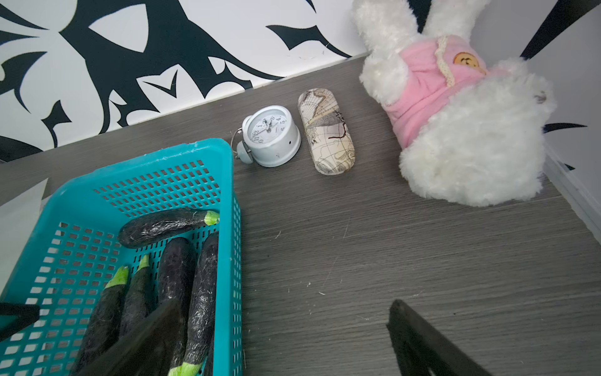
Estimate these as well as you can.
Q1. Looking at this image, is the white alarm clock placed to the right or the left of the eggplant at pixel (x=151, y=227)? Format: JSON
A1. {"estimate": "right"}

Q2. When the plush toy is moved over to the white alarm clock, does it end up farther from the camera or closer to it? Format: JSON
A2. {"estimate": "farther"}

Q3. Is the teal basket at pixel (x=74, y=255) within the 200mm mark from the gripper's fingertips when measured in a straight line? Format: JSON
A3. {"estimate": false}

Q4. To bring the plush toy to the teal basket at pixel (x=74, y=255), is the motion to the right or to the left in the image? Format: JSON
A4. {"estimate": "left"}

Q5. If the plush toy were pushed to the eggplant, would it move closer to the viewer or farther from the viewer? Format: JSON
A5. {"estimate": "farther"}

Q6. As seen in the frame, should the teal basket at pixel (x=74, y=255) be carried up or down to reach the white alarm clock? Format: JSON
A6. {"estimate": "up"}

